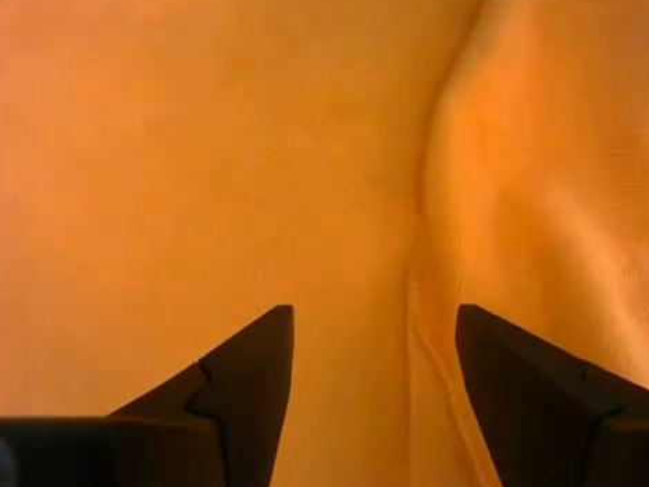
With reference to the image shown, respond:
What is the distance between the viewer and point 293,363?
0.154m

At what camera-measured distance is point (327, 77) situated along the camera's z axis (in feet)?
0.604

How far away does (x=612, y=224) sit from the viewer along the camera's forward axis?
0.151 metres

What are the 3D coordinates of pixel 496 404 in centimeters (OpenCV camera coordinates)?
(3.3, 3.1, 8.5)

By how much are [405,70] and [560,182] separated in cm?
7.8

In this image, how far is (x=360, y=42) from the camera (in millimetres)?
190

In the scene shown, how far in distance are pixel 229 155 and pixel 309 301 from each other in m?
0.062

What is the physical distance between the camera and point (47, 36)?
6.74 inches

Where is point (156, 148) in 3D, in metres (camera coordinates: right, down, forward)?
(-0.061, -0.035, 0.166)

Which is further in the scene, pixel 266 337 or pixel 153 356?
pixel 153 356

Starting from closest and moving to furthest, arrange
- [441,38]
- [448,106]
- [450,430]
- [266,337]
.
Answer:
[266,337] < [450,430] < [448,106] < [441,38]

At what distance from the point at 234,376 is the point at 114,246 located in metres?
0.105

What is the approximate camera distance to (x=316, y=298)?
16.1 centimetres

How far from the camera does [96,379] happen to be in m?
0.144

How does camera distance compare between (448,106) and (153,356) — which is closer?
(153,356)

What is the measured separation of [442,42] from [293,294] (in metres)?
0.128

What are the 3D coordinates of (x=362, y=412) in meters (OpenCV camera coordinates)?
(0.013, 0.057, 0.153)

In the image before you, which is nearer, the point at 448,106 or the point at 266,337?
the point at 266,337

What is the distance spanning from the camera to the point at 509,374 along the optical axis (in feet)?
0.264

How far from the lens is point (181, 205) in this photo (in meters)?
0.162

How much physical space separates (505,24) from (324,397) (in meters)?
0.159

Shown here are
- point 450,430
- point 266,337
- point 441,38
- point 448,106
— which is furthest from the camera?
point 441,38

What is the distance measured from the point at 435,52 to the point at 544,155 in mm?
66
